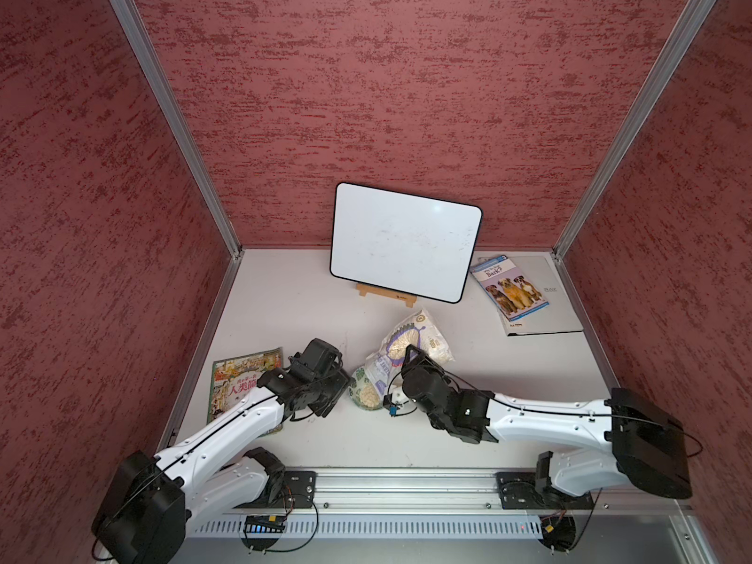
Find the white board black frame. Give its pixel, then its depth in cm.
(423, 246), 98.3 cm
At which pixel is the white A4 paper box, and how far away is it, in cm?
(560, 312), 107.8 cm
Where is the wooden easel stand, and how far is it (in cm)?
(409, 300), 105.7 cm
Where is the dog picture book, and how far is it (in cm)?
(517, 297), 107.5 cm
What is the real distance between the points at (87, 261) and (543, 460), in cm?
96.4
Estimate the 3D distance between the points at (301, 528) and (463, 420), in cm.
43.5
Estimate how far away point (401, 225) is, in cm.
95.3
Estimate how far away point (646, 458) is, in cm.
41.7
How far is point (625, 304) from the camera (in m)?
0.947
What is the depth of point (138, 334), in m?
0.780
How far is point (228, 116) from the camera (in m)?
0.904
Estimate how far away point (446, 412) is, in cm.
59.1
